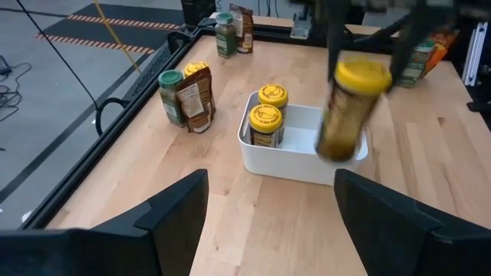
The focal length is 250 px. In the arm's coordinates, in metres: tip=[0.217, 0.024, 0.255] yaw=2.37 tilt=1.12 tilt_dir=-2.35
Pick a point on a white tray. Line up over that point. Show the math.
White tray: at (304, 157)
Where the gripper would land: below the image
Error right in the image ≈ 0.072 m
Error up in the image ≈ 0.173 m
Image right, in the arm's axes = (cos(yaw), sin(yaw)) = (cos(2.37), sin(2.37)) = (-0.717, 0.697)
Image up, in the arm's axes = (-sin(yaw), cos(yaw)) = (-0.697, -0.717)
Move = error right × image right + error up × image up = 0.072 × (-0.717, 0.697) + 0.173 × (-0.697, -0.717) = (-0.172, -0.074) m
New position = tip + move = (0.217, 0.024) + (-0.172, -0.074) = (0.045, -0.050) m
Distance to move = √((-0.172)² + (-0.074)²) = 0.187 m
Already lined up (within 0.02 m)? 0.187 ≥ 0.02, so no
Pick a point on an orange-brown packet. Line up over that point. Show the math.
Orange-brown packet: at (196, 95)
Where the gripper would land: below the image
Error right in the image ≈ -0.104 m
Error up in the image ≈ 0.310 m
Image right, in the arm's axes = (cos(yaw), sin(yaw)) = (cos(2.37), sin(2.37)) = (-0.717, 0.697)
Image up, in the arm's axes = (-sin(yaw), cos(yaw)) = (-0.697, -0.717)
Move = error right × image right + error up × image up = -0.104 × (-0.717, 0.697) + 0.310 × (-0.697, -0.717) = (-0.142, -0.295) m
New position = tip + move = (0.217, 0.024) + (-0.142, -0.295) = (0.075, -0.271) m
Distance to move = √((-0.142)² + (-0.295)²) = 0.327 m
Already lined up (within 0.02 m)? 0.327 ≥ 0.02, so no
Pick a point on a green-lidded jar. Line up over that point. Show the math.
Green-lidded jar: at (170, 95)
Where the gripper would land: below the image
Error right in the image ≈ -0.151 m
Error up in the image ≈ 0.313 m
Image right, in the arm's axes = (cos(yaw), sin(yaw)) = (cos(2.37), sin(2.37)) = (-0.717, 0.697)
Image up, in the arm's axes = (-sin(yaw), cos(yaw)) = (-0.697, -0.717)
Move = error right × image right + error up × image up = -0.151 × (-0.717, 0.697) + 0.313 × (-0.697, -0.717) = (-0.110, -0.330) m
New position = tip + move = (0.217, 0.024) + (-0.110, -0.330) = (0.107, -0.306) m
Distance to move = √((-0.110)² + (-0.330)²) = 0.348 m
Already lined up (within 0.02 m)? 0.348 ≥ 0.02, so no
